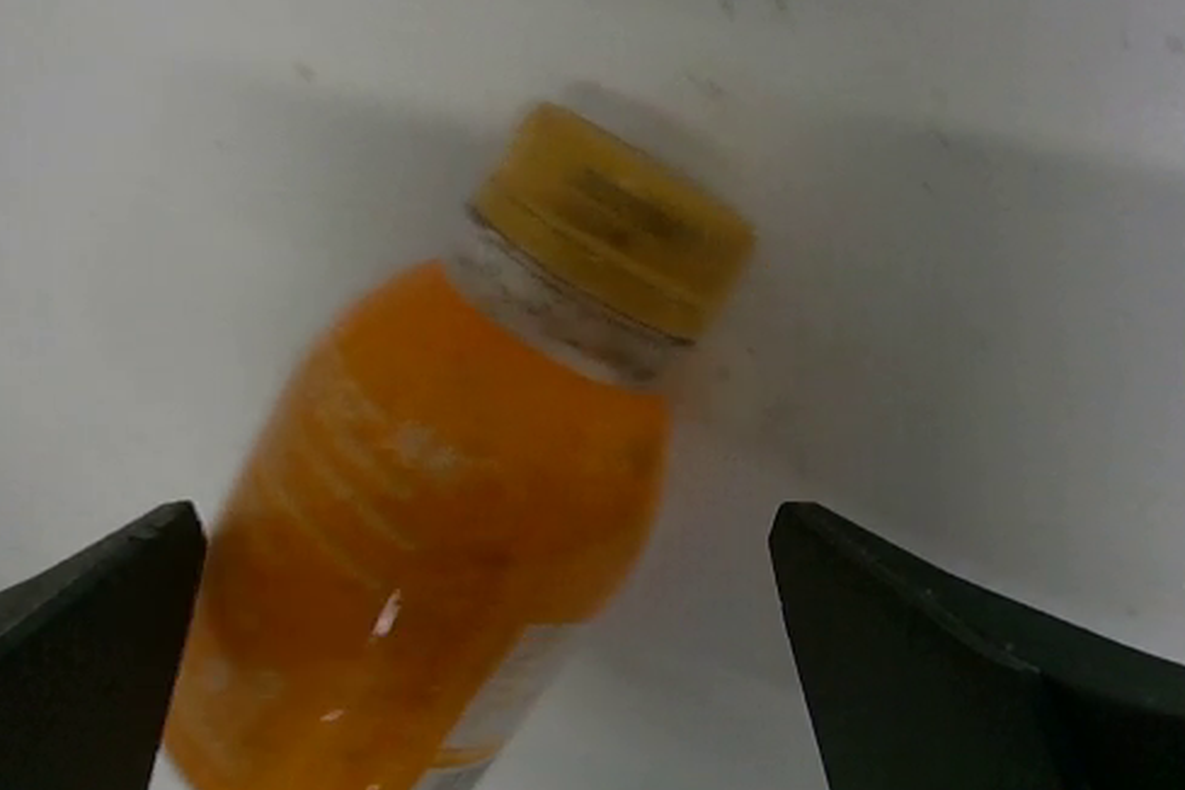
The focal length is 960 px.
[request] How far apart are the yellow cap located at [577, 197] and the orange bottle located at [444, 500] in real space, point to point? Answer in centimeters. Leave out the unit.
[reply] 4.6
[request] From this vantage point, how far off is the orange bottle? Answer in centimeters. Leave out the unit.
[reply] 13.3
[request] the yellow cap, width
Answer in centimeters. Leave out the unit.
[reply] 2.1
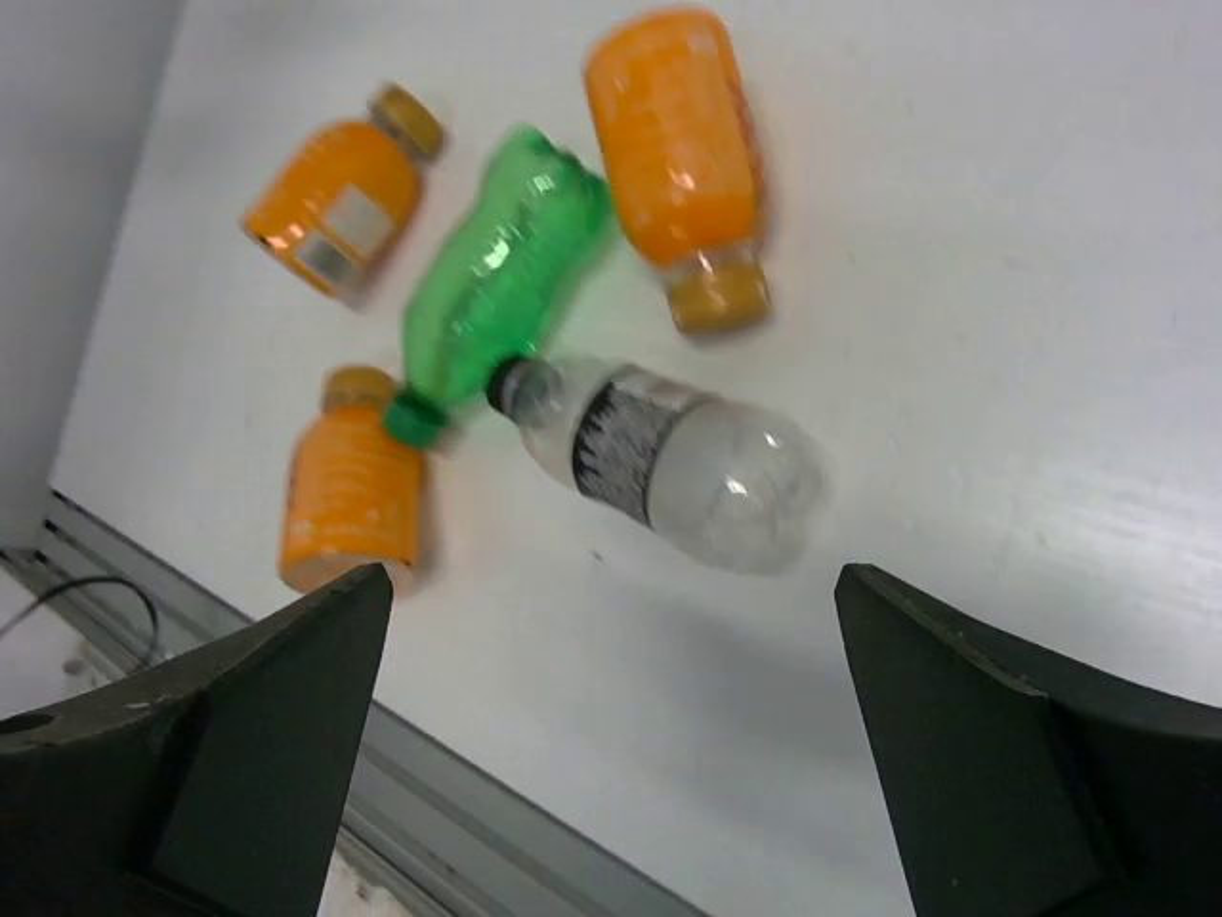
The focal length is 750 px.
[request] How far apart are the yellow cap located at [413, 123] and the orange bottle located at [663, 85] in real space, point to point? Answer in centimeters. Leave out the unit.
[reply] 19.1
[request] From this vantage point, how far off is the green plastic bottle located at [489, 297]? Answer in centimeters. Leave out the unit.
[reply] 35.1
[request] the green plastic bottle located at [489, 297], width
Answer in centimeters. Leave out the unit.
[reply] 6.1
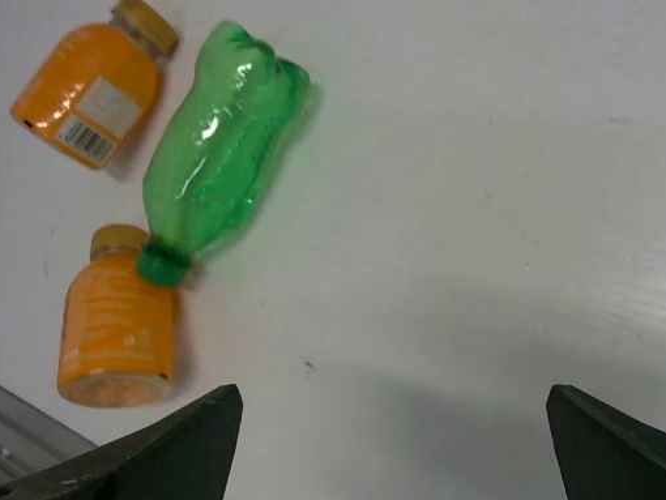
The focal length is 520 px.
[request] How far apart are the orange bottle located at [95, 88] and the yellow cap located at [165, 38] in real space, point to point? Answer in centimeters. Leave out the unit.
[reply] 6.3
[request] From this vantage point, how far off is the orange bottle located at [95, 88]? Answer in centimeters. Leave out the unit.
[reply] 34.1
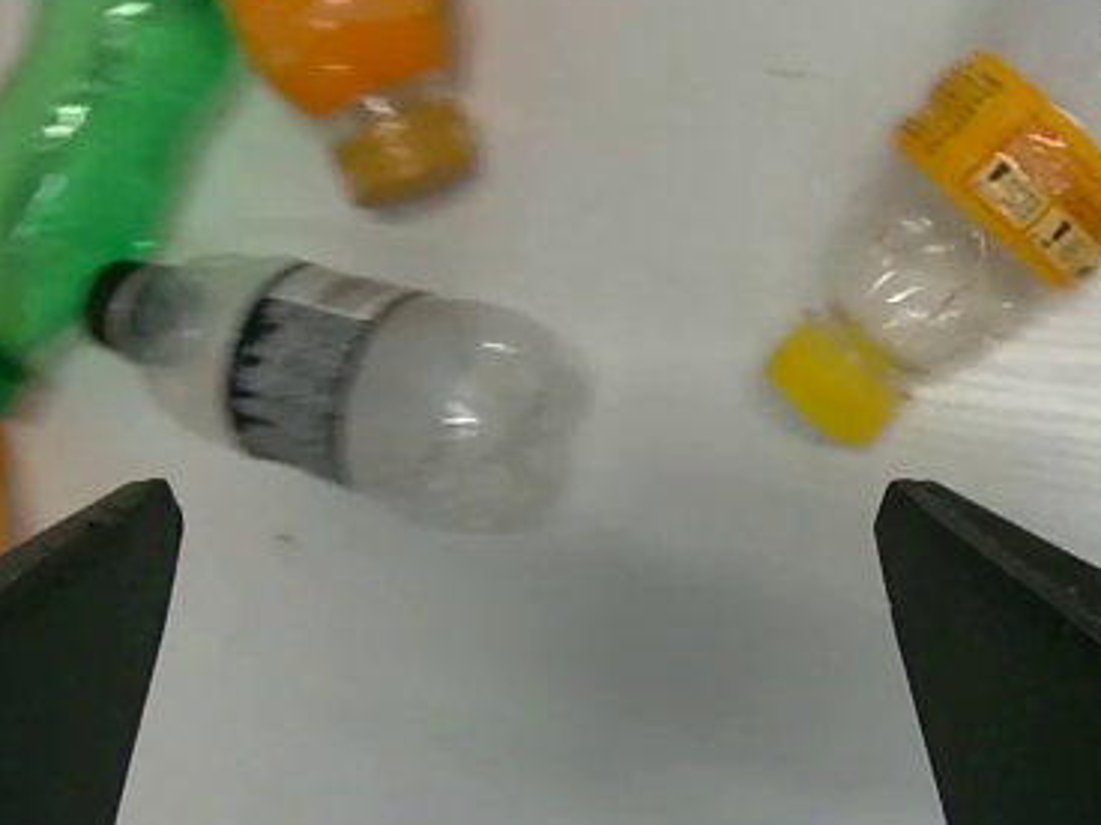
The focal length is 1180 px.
[request] How far apart are the green bottle located at [76, 165] and the yellow cap located at [839, 384] in real space, point to point? Answer in centimeters. Leave out the unit.
[reply] 23.9
[request] From this vantage point, how far off is the yellow cap located at [839, 384]? Answer in centimeters. Leave out the unit.
[reply] 29.6
